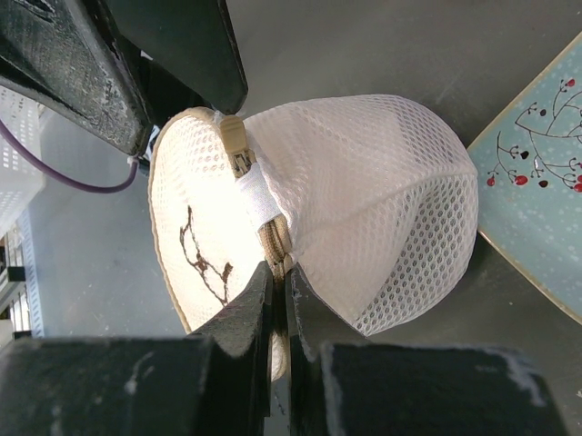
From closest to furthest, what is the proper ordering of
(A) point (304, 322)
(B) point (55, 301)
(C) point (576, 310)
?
(A) point (304, 322), (C) point (576, 310), (B) point (55, 301)

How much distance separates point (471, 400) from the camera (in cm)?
3.0

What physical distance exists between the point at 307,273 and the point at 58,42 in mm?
111

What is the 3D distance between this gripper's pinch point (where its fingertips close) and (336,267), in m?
0.025

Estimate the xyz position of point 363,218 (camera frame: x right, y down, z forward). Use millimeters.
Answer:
(33, -1, 163)

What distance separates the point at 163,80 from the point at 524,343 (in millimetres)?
379

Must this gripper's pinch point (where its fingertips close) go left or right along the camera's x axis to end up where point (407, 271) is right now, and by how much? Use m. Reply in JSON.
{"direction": "right", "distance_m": 0.066}

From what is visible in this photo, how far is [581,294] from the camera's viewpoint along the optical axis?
0.595ft

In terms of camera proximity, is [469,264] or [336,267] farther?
[469,264]

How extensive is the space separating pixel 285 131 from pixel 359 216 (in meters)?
0.055

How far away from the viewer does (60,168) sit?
0.605 metres

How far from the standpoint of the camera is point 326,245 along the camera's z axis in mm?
154

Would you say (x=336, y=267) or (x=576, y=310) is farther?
(x=576, y=310)

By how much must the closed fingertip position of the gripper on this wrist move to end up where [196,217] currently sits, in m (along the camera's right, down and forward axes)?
(-0.045, -0.022, 0.036)

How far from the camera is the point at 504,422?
0.097 ft

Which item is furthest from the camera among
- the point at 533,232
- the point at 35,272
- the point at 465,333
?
the point at 35,272

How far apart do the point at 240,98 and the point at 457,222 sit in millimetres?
131

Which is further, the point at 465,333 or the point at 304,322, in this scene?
the point at 465,333

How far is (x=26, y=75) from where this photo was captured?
0.324 feet

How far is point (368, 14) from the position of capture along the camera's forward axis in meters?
0.293

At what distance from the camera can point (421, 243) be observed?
7.39 inches

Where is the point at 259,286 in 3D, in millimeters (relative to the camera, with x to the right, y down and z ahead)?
(-10, 20, 111)

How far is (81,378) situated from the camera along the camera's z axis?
31 millimetres

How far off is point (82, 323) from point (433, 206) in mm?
512

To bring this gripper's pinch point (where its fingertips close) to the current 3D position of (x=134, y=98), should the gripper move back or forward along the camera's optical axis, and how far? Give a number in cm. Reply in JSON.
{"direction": "back", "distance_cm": 5.5}

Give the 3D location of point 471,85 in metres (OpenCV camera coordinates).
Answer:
(0.123, -0.092, 0.241)

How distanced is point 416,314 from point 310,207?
10.5cm
